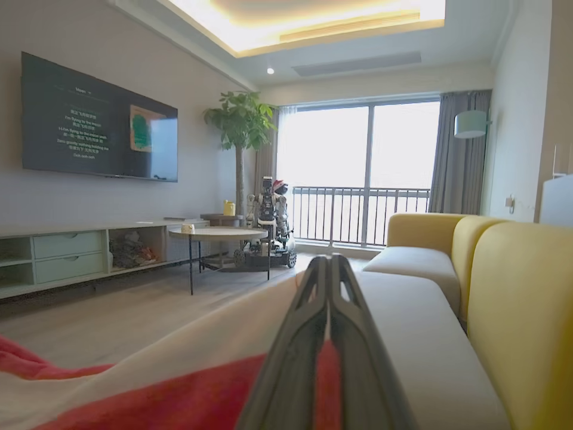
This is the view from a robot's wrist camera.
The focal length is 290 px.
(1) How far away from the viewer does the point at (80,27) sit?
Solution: 232.9 centimeters or so.
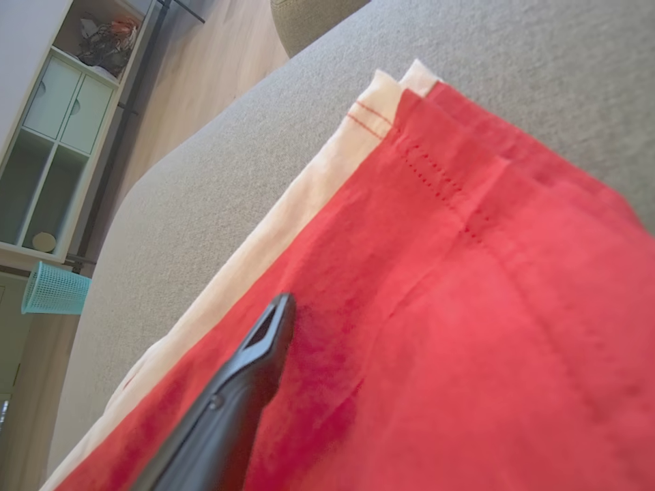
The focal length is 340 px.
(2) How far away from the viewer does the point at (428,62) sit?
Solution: 13.6 centimeters or so.
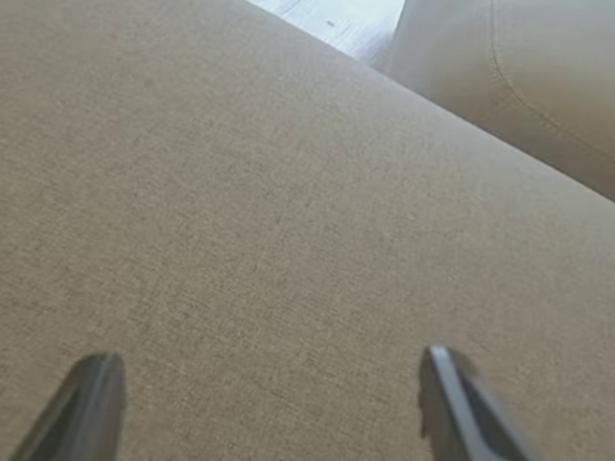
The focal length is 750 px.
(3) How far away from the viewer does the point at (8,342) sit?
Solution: 20.1 centimeters or so.
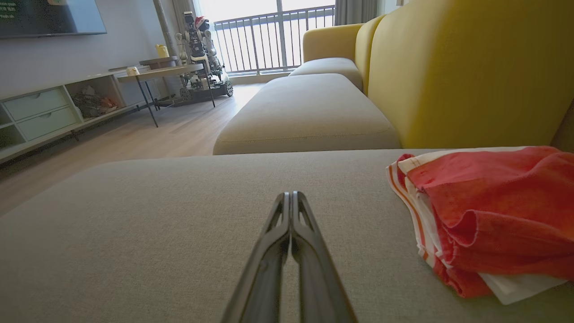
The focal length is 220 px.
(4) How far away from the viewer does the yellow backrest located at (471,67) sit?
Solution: 45.8 centimeters or so.
